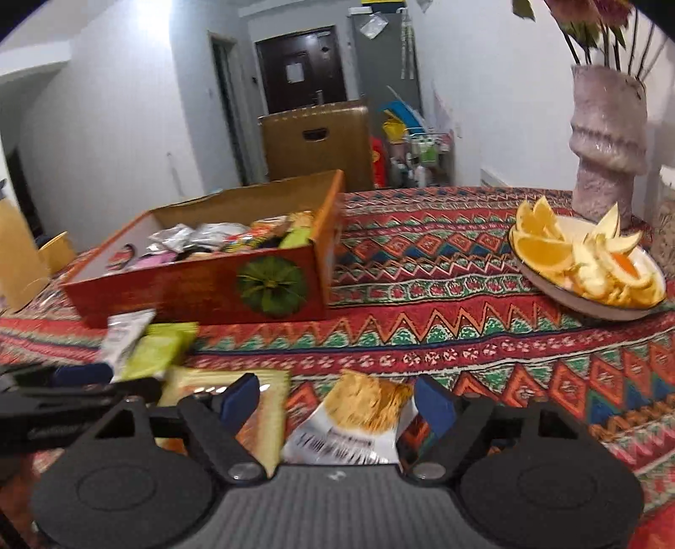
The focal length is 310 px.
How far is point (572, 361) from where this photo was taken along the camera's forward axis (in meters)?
0.176

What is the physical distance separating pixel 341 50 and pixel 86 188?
3.717m

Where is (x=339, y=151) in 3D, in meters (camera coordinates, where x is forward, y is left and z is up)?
(0.992, -0.002, 0.528)

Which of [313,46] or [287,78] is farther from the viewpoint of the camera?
[287,78]

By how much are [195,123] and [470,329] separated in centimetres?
298.1

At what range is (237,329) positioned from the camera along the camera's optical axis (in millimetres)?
264

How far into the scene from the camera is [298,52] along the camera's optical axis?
3343mm

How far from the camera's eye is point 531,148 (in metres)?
0.729

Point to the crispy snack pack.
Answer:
(359, 418)

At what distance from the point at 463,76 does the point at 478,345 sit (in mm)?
1552

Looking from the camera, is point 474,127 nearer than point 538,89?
No

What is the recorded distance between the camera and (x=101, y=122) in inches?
79.72

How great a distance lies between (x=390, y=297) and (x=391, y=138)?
7.848 ft

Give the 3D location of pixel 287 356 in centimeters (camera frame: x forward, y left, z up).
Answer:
(23.1, 3.9, -3.8)

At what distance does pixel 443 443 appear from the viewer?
0.219ft

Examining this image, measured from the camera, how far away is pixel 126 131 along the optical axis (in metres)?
2.118

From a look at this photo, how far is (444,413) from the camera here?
0.099 metres
